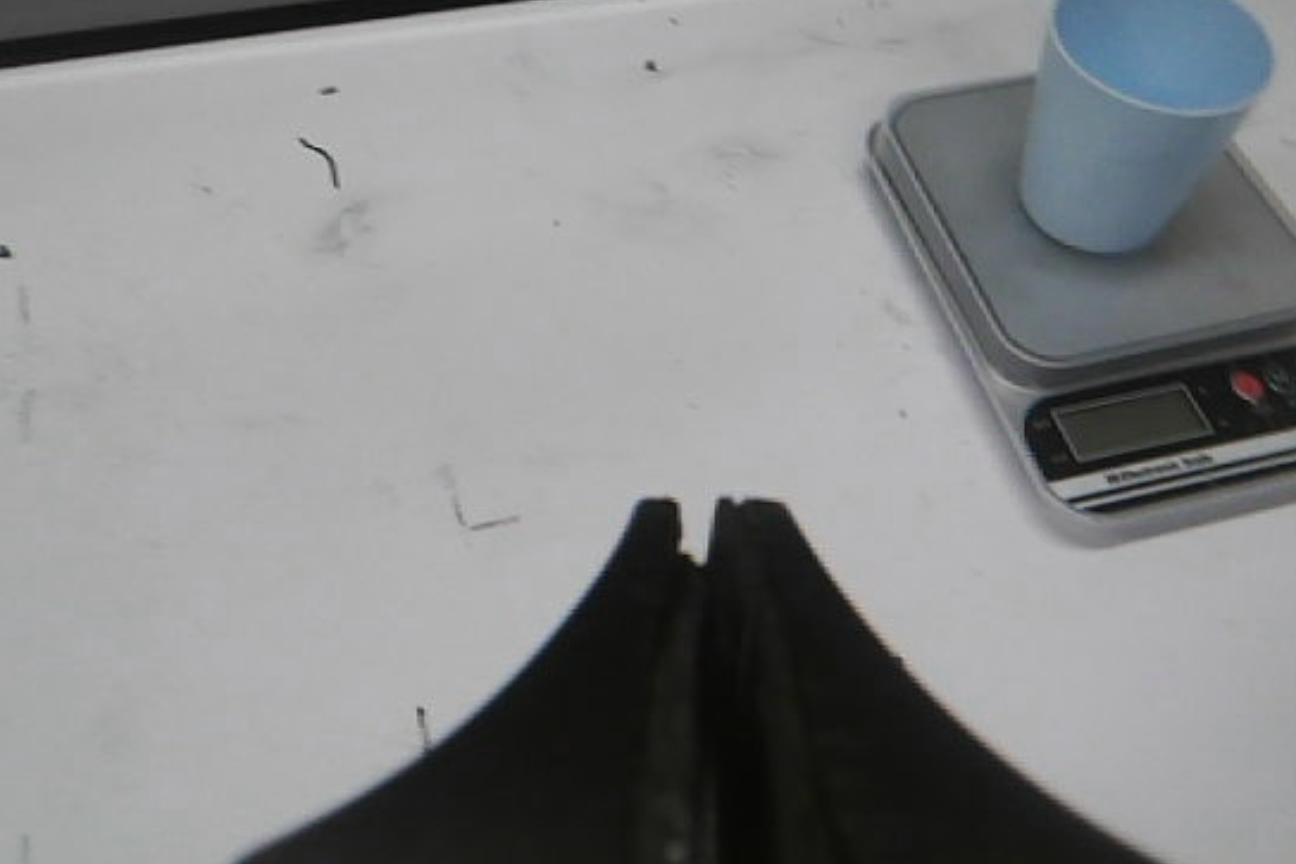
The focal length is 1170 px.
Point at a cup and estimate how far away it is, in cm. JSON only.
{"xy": [1154, 63], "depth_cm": 43.6}
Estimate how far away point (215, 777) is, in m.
0.347
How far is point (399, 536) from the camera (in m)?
0.399
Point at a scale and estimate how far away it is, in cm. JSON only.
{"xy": [1175, 384], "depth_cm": 43.0}
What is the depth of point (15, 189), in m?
0.484
